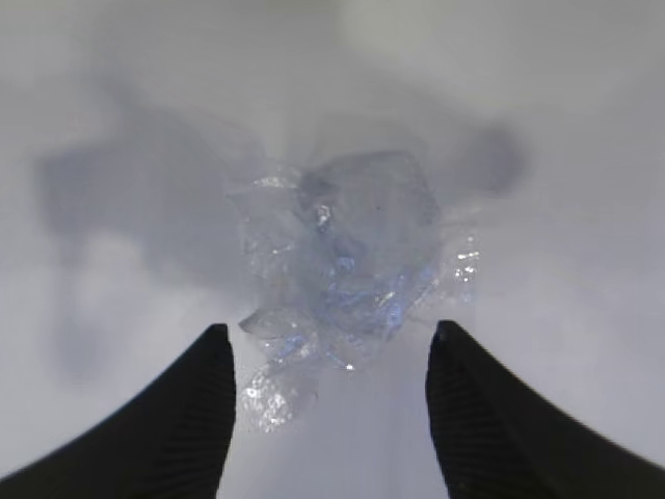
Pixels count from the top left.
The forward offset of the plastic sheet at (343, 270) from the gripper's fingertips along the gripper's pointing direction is 2 inches.
